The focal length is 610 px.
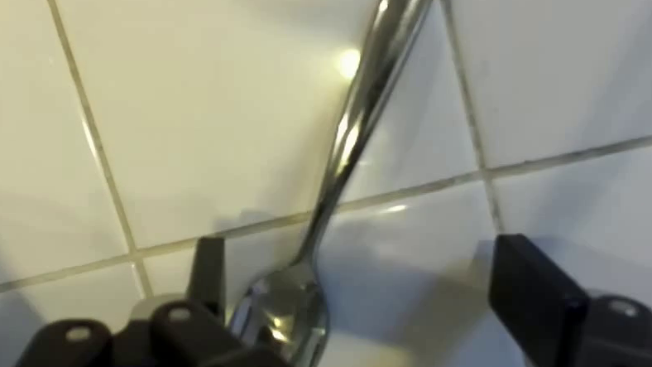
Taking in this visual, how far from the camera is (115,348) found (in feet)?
0.367

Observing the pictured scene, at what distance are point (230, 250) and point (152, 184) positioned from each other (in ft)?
0.111

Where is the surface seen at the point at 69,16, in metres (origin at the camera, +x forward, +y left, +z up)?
(0.187, 0.082, 0.054)

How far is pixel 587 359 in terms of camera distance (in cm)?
10.1

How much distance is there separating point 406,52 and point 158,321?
0.102m

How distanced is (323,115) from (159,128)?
0.175 ft

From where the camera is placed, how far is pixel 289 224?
19.1 cm

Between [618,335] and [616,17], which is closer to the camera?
[618,335]

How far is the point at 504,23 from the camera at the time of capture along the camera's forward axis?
0.169 metres

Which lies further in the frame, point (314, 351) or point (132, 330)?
point (314, 351)

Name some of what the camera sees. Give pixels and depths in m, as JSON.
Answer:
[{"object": "silver spoon", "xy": [381, 70], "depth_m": 0.174}]

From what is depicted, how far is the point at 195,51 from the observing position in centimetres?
18.3

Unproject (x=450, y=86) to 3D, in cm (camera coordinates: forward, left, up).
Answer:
(17.4, -3.4, 2.7)

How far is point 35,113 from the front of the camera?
0.197 metres

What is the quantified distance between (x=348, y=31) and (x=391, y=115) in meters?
0.027

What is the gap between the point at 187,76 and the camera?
18.6 cm

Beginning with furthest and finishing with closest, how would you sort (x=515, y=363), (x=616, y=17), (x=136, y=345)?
(x=515, y=363) → (x=616, y=17) → (x=136, y=345)

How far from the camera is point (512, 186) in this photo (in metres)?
0.178
